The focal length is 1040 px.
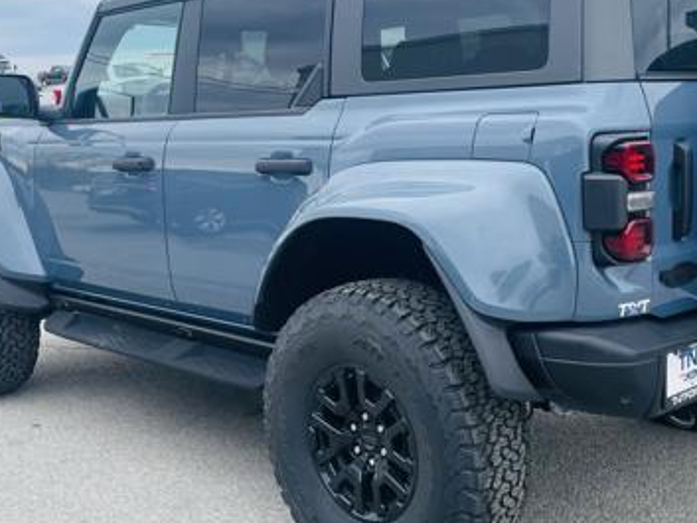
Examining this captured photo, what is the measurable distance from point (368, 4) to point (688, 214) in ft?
4.17

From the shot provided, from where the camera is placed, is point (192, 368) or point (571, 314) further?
point (192, 368)

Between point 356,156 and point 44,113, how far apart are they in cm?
210

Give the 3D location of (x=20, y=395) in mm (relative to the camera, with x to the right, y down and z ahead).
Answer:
(-1637, 672, 5282)

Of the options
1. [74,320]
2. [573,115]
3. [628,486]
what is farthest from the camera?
[74,320]

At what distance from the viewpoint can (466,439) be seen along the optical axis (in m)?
2.76

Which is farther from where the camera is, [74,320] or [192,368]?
[74,320]

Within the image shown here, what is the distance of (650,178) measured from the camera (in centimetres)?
269

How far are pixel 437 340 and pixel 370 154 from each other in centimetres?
66

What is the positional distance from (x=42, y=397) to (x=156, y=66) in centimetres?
188

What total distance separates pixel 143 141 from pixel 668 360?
235cm

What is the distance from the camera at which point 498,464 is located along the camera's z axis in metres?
2.80

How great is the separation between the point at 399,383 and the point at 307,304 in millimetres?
493

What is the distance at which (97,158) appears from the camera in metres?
4.41

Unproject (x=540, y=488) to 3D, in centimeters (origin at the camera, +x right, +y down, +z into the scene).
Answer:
(70, 83, 377)

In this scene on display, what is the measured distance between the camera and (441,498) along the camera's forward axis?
2.81 meters

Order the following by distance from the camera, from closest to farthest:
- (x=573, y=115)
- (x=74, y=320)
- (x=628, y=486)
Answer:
(x=573, y=115) < (x=628, y=486) < (x=74, y=320)

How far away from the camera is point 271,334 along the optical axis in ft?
12.1

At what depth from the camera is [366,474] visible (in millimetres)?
3115

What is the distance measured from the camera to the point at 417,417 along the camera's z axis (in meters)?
2.84

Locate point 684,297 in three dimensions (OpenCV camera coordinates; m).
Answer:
(0.94, 0.10, 2.86)

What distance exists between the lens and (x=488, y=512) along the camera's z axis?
2789 mm

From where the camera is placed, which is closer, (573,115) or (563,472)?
(573,115)
